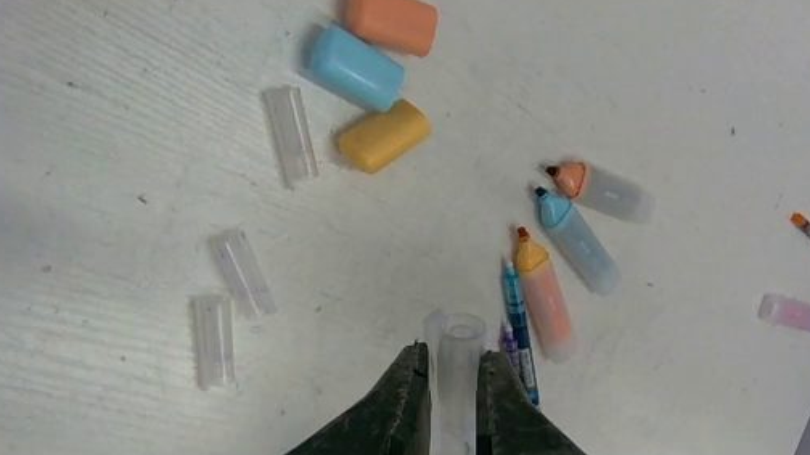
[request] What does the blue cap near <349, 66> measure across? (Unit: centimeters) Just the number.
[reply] 2.5
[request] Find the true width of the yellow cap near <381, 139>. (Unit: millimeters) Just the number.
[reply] 23
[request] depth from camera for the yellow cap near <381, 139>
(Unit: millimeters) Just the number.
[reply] 290
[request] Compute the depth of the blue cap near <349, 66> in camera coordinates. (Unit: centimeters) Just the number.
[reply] 27.2
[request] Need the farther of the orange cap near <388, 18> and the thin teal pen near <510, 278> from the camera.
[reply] thin teal pen
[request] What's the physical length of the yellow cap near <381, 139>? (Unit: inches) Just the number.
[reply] 1.6
